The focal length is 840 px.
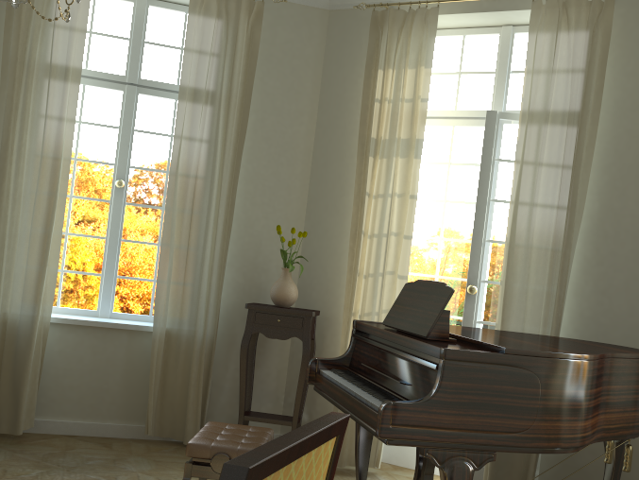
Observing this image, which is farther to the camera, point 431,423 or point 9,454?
point 9,454

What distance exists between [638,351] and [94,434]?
3942 mm

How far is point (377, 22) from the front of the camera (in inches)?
248

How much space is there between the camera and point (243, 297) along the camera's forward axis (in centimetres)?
656

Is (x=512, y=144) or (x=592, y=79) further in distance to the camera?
(x=512, y=144)

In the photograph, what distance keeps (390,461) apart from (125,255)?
2.63 meters

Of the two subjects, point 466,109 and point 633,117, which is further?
point 466,109

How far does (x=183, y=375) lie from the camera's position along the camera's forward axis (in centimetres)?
630

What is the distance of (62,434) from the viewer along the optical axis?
624cm

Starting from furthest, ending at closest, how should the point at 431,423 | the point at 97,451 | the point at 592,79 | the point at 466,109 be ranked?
the point at 466,109 > the point at 97,451 > the point at 592,79 > the point at 431,423

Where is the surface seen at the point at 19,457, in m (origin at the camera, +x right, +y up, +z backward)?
(-1.93, -1.41, -5.46)

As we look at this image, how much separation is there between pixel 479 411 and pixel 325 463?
5.89 ft

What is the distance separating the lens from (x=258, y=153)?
21.6 ft

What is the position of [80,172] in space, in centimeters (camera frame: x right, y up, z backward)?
(-185, 52, -661)

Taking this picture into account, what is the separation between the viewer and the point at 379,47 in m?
6.28

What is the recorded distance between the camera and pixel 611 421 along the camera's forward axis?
416cm

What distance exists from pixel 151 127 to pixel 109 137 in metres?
0.34

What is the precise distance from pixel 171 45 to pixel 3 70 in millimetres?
1321

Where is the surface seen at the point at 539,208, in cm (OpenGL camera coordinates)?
(146, 21, -549)

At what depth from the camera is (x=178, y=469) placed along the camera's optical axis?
5.59m

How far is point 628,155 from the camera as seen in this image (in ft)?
17.7

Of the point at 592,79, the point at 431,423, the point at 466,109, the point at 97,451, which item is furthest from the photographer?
the point at 466,109

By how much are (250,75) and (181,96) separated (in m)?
0.54
